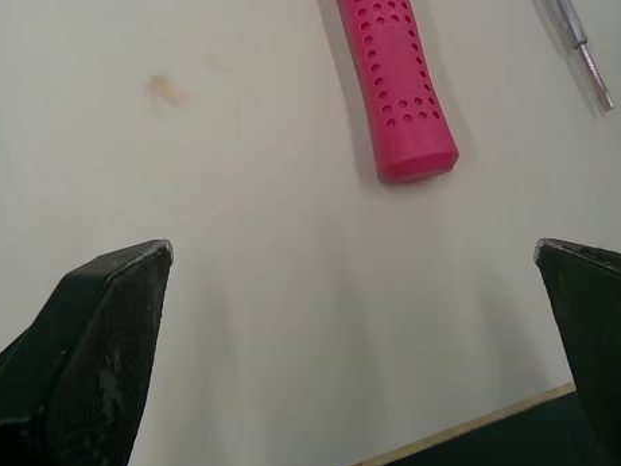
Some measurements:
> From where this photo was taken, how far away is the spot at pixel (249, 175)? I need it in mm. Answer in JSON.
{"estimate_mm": 155}
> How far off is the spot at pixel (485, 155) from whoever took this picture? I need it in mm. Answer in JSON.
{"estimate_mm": 165}
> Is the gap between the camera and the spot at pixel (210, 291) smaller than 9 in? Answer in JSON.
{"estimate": true}
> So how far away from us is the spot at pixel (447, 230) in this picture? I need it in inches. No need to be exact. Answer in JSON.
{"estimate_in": 6}
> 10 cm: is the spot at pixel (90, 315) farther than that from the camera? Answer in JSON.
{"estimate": false}
